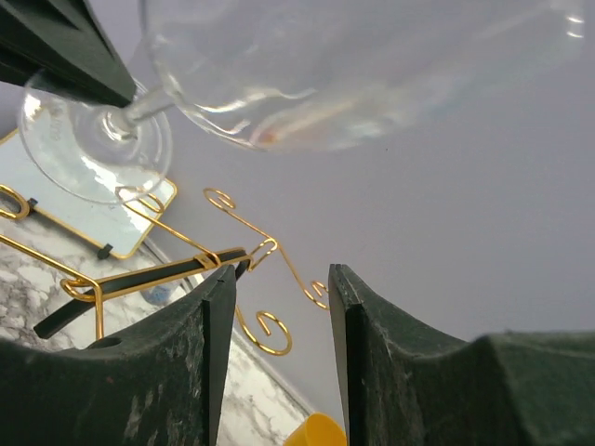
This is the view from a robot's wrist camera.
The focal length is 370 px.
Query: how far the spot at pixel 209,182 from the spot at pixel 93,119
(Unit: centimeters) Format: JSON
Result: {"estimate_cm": 63.7}
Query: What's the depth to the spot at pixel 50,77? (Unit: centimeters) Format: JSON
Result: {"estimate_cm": 15.5}
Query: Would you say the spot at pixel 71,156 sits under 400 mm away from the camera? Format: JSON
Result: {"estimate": true}
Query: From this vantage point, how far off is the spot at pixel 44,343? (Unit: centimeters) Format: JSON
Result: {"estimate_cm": 49.5}
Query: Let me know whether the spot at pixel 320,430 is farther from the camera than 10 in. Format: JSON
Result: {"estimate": true}
